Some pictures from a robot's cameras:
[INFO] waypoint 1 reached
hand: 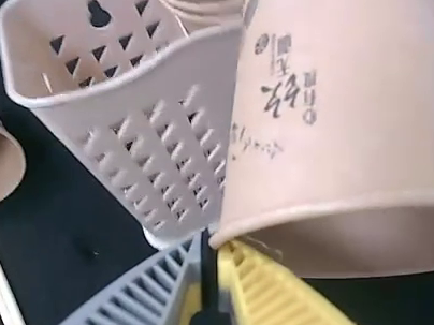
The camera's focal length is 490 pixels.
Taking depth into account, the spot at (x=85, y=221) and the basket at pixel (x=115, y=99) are 6 inches apart.
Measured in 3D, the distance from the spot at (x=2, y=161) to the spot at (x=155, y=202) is 7 inches.
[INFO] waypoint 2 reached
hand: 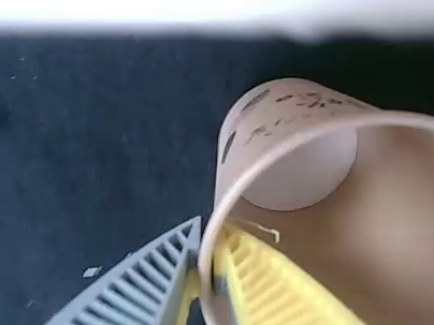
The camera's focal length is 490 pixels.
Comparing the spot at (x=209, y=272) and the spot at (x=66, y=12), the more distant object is the spot at (x=66, y=12).
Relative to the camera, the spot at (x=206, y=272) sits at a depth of 5 inches.
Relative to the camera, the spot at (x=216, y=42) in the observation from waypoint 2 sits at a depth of 8 inches.
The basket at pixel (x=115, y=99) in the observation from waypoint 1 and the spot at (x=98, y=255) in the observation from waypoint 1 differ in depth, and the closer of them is the basket at pixel (x=115, y=99) in the observation from waypoint 1.
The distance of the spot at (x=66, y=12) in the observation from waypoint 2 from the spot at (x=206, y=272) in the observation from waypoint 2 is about 5 inches.
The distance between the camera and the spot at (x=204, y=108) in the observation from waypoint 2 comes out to 8 inches.
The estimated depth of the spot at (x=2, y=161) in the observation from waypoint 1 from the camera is 15 inches.
